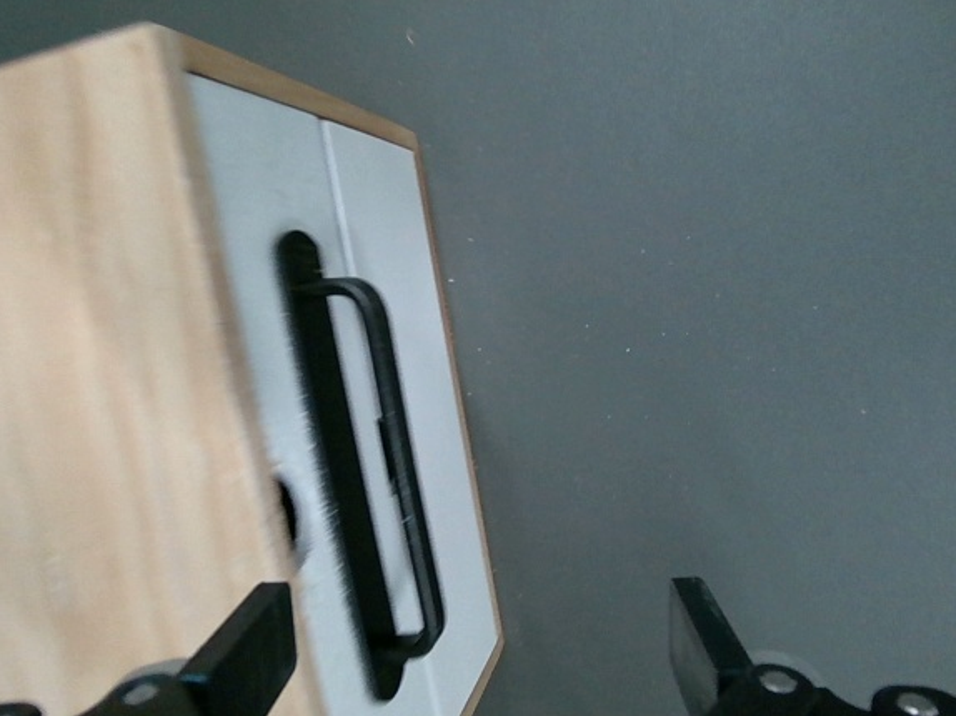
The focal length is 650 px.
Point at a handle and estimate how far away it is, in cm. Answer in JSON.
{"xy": [307, 292], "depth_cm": 25.2}
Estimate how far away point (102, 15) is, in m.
0.438
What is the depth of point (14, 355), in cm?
23.0
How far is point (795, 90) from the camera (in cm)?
34.6
